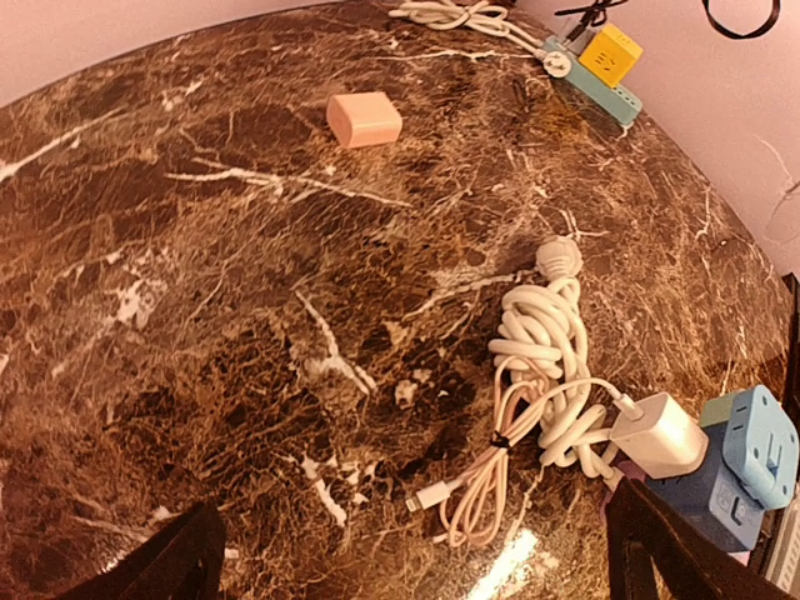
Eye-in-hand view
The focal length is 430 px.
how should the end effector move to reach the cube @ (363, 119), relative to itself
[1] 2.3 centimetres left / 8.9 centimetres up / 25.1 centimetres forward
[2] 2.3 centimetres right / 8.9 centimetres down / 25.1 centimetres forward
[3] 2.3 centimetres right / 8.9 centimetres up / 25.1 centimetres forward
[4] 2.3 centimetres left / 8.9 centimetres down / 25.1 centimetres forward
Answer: 1
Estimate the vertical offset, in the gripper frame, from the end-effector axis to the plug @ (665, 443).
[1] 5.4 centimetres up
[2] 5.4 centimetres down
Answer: 2
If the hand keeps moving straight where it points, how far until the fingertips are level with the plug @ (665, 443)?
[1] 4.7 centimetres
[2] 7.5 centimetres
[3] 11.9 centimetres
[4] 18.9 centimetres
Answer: 2
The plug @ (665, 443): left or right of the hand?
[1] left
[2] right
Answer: 2
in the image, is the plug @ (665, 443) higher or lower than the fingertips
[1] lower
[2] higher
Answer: 2
